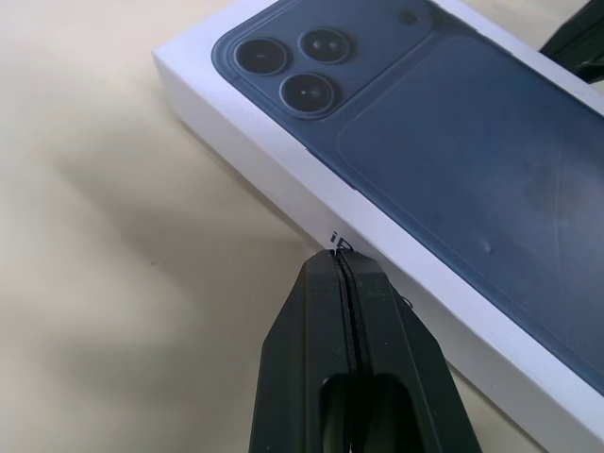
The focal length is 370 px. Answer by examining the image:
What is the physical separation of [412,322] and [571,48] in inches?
4.79

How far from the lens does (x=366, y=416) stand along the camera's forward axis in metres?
0.060

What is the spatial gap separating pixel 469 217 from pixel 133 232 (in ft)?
0.309

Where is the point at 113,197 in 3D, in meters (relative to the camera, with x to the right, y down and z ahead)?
(-0.058, -0.010, 0.115)

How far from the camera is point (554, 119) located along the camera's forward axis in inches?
4.35

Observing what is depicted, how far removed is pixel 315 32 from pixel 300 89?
0.023 meters

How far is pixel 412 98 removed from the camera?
0.105 m

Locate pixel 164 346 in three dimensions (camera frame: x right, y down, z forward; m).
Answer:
(-0.036, 0.031, 0.099)

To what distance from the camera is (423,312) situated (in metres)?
0.090

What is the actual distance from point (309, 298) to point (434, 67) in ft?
0.274

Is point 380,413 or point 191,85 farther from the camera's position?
point 191,85

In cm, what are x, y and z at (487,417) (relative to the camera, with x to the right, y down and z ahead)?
(5.0, 5.1, 10.1)

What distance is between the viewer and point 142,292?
104 mm

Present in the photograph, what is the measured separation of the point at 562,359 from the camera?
0.082 m

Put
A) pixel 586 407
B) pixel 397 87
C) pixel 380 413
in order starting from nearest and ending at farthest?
pixel 380 413 < pixel 586 407 < pixel 397 87

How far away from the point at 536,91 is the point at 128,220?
0.131 metres

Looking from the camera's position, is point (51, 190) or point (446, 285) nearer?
point (446, 285)

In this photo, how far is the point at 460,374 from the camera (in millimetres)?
103

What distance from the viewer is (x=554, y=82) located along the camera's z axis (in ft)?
0.379

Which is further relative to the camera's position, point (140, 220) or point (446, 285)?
point (140, 220)

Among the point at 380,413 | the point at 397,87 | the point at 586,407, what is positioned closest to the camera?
the point at 380,413

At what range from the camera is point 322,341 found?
6.1cm

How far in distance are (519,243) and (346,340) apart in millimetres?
58
